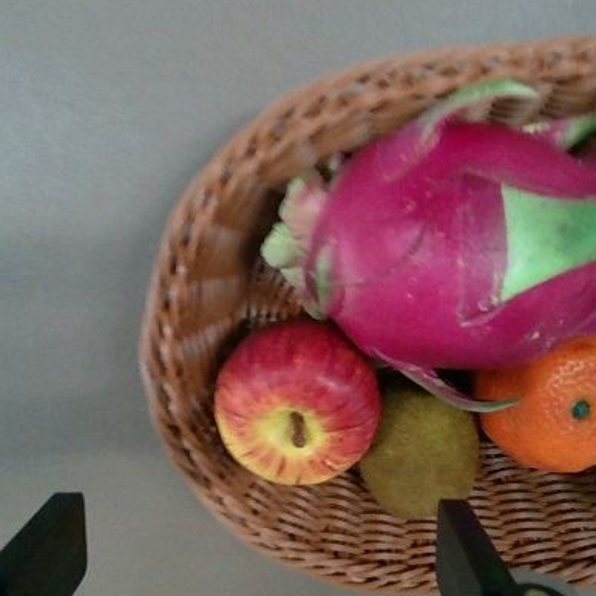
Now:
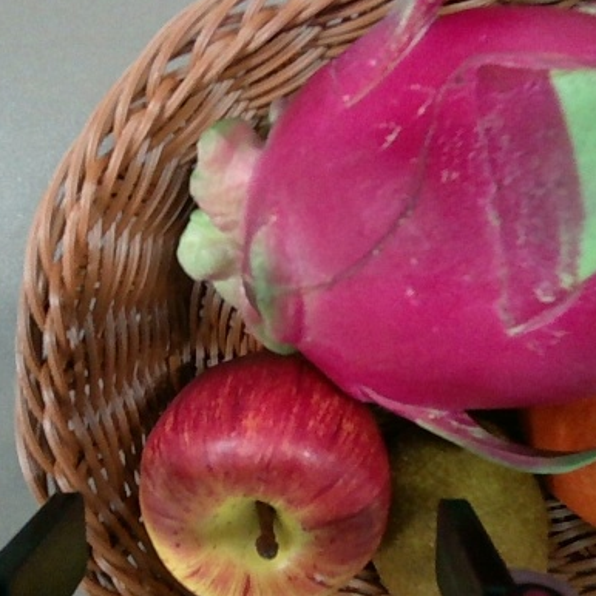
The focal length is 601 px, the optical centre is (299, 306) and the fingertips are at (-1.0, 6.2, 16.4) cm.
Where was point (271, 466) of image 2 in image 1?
[310, 389]
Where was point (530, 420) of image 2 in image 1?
[475, 379]
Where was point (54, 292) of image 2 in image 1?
[181, 264]
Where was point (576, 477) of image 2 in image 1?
[497, 418]
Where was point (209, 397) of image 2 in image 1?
[272, 343]
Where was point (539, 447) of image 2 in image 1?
[478, 396]
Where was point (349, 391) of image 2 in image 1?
[363, 349]
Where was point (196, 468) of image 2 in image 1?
[262, 386]
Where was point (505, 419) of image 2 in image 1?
[458, 376]
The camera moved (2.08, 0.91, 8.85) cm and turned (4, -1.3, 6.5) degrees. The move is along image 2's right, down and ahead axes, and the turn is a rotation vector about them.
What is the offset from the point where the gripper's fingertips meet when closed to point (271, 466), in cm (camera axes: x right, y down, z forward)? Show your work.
Match in image 1: (310, 389)
Lens distortion: small
With the camera's turn undone = (310, 389) rotated by (-4, 1.3, -6.5) degrees = (336, 430)
Disparity in x = 336 − 271 = 65 px
Pixels from centre = 336 − 299 = 37 px
Depth = (focal length × move right − pixels from centre × move ahead) / disparity = (601 × 2.08 − 37 × 8.85) / 65 = (1250.08 − 327.45) / 65 = 922.63 / 65 = 14.2 cm
Right of the camera = (x − centre x) × depth / focal length = (271 − 299) × 14.2 / 601 = -0.7 cm
Down from the camera = (y − centre y) × depth / focal length = (466 − 306) × 14.2 / 601 = 3.8 cm
From the fingertips = (right, down, depth) − fingertips = (-0.7, 3.8, 14.2) − (-1.0, 6.2, 16.4) = (0.3, -2.4, -2.2) cm
Between the fingers? no
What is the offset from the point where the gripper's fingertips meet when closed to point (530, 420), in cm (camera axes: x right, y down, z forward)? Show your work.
Match in image 1: (475, 379)
Lens distortion: small
With the camera's turn undone = (475, 379) rotated by (-4, 1.3, -6.5) degrees = (501, 401)
Disparity in x = 501 − 530 = -29 px
Pixels from centre = 501 − 299 = 202 px
Depth = (focal length × move right − pixels from centre × move ahead) / disparity = (601 × 2.08 − 202 × 8.85) / (-29) = (1250.08 − 1787.7) / (-29) = -537.62 / (-29) = 18.5 cm
Right of the camera = (x − centre x) × depth / focal length = (530 − 299) × 18.5 / 601 = 7.1 cm
Down from the camera = (y − centre y) × depth / focal length = (420 − 306) × 18.5 / 601 = 3.5 cm
From the fingertips = (right, down, depth) − fingertips = (7.1, 3.5, 18.5) − (-1.0, 6.2, 16.4) = (8.1, -2.7, 2.1) cm
Between the fingers? no
